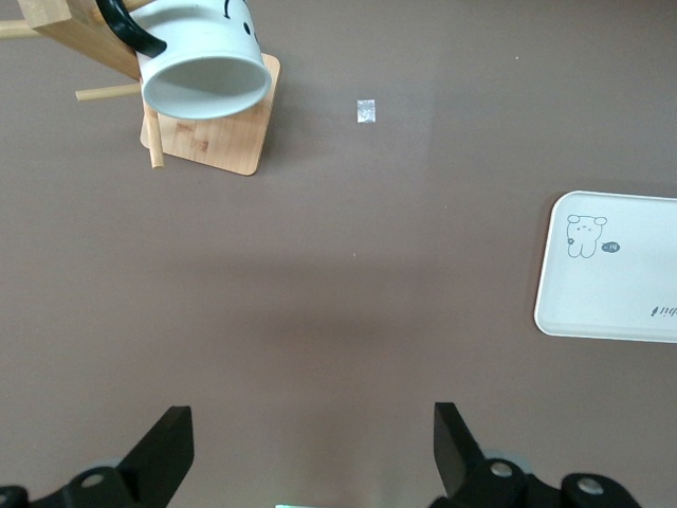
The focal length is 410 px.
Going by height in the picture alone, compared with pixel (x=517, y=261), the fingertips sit lower.
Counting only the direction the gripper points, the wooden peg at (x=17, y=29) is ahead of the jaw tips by 10.2 cm.
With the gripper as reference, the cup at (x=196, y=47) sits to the left.
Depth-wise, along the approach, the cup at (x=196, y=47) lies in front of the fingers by 11.9 cm.
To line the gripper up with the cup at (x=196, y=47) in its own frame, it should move 8.5 cm left and 19.1 cm up.
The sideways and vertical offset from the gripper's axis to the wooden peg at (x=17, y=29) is 18.8 cm left and 19.4 cm up.
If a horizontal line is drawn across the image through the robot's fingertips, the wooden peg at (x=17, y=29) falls above it.
